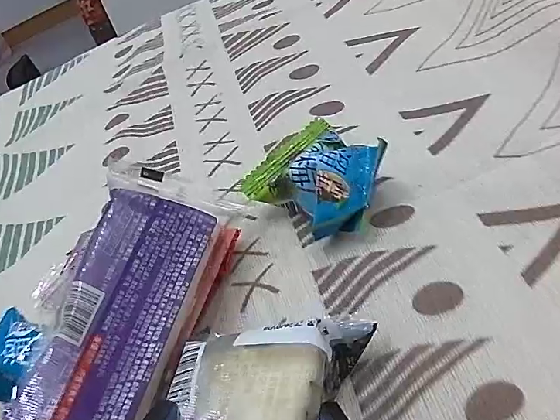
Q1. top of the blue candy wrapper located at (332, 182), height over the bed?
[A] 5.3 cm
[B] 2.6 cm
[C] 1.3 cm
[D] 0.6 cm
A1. B

